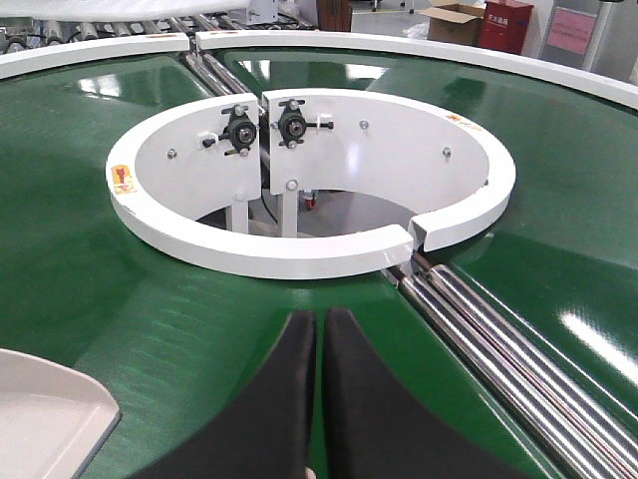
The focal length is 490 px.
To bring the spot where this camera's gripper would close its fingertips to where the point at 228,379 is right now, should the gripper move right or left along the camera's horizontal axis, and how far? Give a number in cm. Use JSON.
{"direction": "left", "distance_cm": 8.5}

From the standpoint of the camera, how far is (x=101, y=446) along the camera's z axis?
1.322 feet

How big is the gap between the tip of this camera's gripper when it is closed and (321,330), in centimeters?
42.5

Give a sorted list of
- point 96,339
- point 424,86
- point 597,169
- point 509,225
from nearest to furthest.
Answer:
point 96,339
point 509,225
point 597,169
point 424,86

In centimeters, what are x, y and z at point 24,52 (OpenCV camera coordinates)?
(-70.4, -40.8, 118.6)

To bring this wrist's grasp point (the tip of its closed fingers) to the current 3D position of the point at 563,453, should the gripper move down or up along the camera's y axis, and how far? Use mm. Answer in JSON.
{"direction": "down", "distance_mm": 163}

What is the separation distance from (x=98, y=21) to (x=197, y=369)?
1.688 meters

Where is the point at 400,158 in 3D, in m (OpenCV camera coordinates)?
(0.170, -0.137, 1.037)

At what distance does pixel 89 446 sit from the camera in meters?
0.399

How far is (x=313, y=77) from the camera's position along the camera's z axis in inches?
50.53

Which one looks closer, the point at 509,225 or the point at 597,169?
the point at 509,225

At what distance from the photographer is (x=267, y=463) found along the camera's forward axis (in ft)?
0.198

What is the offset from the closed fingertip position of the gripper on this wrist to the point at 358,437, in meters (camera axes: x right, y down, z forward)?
(0.005, -0.001, -0.053)

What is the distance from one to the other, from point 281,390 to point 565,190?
84.2cm

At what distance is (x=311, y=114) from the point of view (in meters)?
1.047

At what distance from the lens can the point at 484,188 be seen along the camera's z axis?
71.5 centimetres

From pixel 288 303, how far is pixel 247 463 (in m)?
0.492

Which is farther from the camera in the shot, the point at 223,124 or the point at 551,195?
the point at 223,124

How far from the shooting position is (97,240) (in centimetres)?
63.3

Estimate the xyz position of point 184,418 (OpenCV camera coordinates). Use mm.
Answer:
(-116, 168, 427)

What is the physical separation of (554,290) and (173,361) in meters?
0.441

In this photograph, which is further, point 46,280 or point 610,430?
point 46,280

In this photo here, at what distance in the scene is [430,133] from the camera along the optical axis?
976 mm

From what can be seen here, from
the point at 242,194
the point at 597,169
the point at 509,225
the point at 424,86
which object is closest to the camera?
the point at 509,225

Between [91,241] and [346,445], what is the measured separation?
63.1 cm

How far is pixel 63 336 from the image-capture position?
49.8 centimetres

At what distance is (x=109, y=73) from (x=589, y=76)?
1.189m
